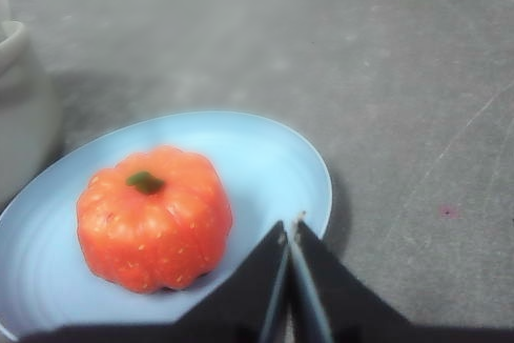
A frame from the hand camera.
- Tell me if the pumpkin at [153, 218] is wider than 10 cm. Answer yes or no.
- no
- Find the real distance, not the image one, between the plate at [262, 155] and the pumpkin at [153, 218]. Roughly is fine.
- approximately 12 cm
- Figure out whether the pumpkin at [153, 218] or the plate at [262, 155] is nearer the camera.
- the pumpkin
